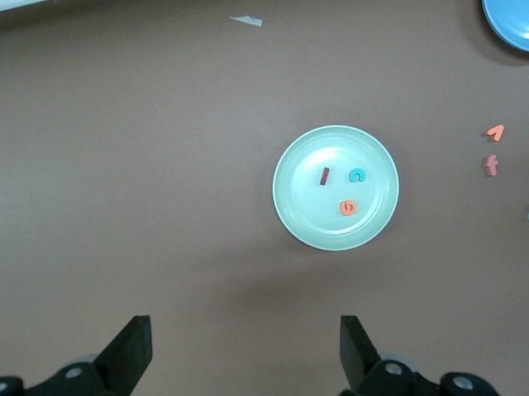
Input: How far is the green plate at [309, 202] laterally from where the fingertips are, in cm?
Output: It comes to 7.8cm to the right.
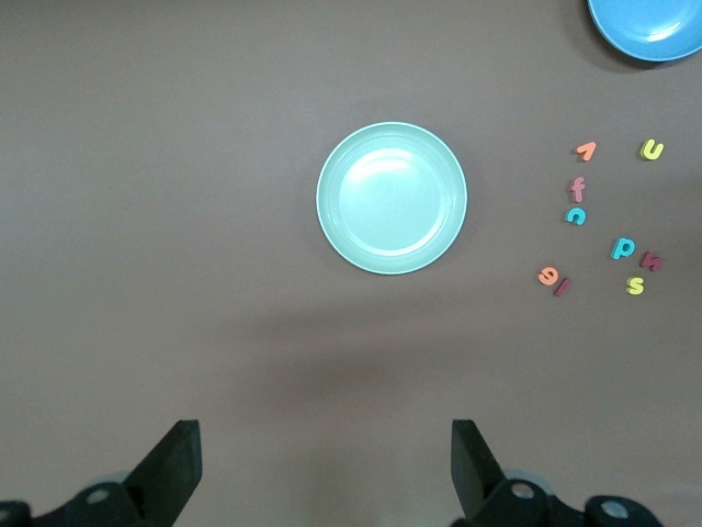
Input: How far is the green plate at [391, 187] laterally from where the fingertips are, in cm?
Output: It comes to 5.9cm to the right.
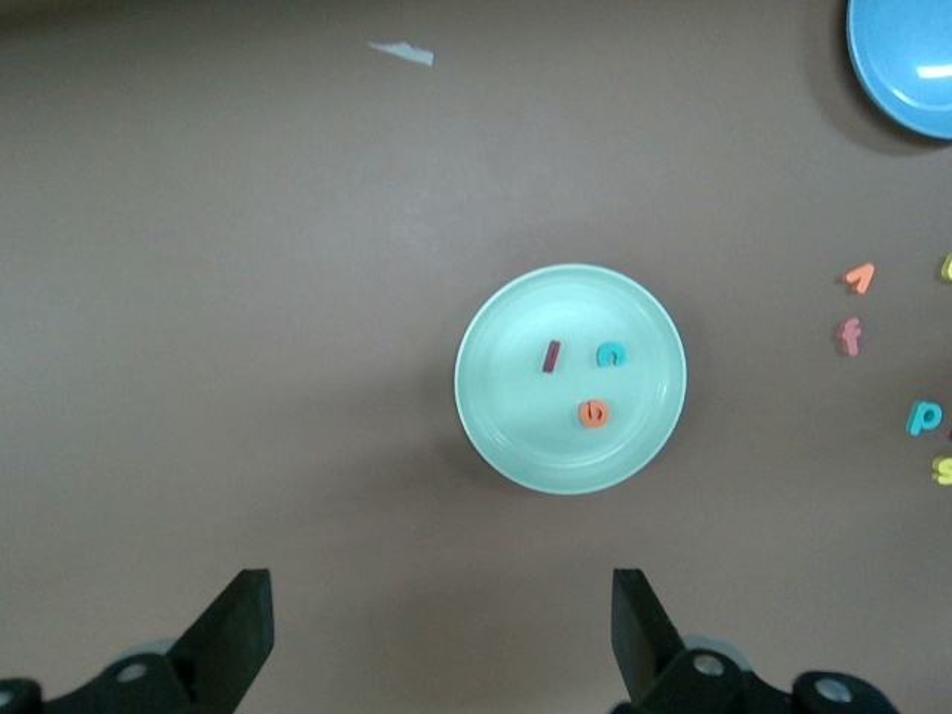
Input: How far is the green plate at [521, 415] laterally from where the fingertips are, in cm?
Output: It comes to 4.5cm to the right.
